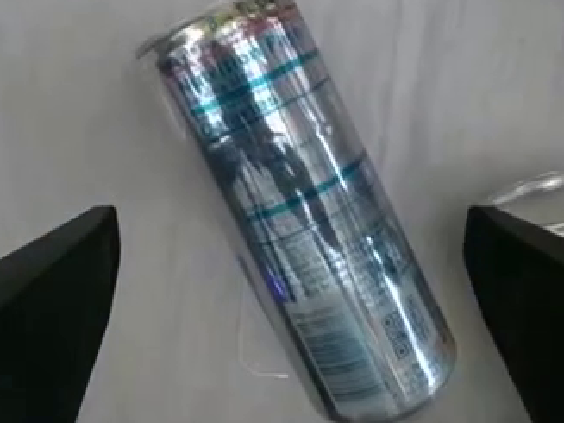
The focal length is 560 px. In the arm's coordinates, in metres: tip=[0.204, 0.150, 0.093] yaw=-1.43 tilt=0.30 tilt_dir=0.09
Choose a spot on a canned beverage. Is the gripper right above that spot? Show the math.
Canned beverage: pixel (328, 261)
Spot straight below the gripper: (277, 199)
Gap right in the image ~ 0.015 m
Gap up in the image ~ -0.019 m
Image right, in the arm's axes = (cos(yaw), sin(yaw)) = (cos(-1.43), sin(-1.43)) = (0.140, -0.990)
Image up, in the arm's axes = (-sin(yaw), cos(yaw)) = (0.990, 0.140)
Move = gap right * image right + gap up * image up = 0.015 * (0.140, -0.990) + (-0.019) * (0.990, 0.140) = (-0.017, -0.018) m
Target = tip + move = (0.204, 0.150) + (-0.017, -0.018) = (0.187, 0.132) m
Length of the move = sqrt((-0.017)**2 + (-0.018)**2) = 0.025 m
Lined up (within 0.02 m)? 0.025 >= 0.02, so no
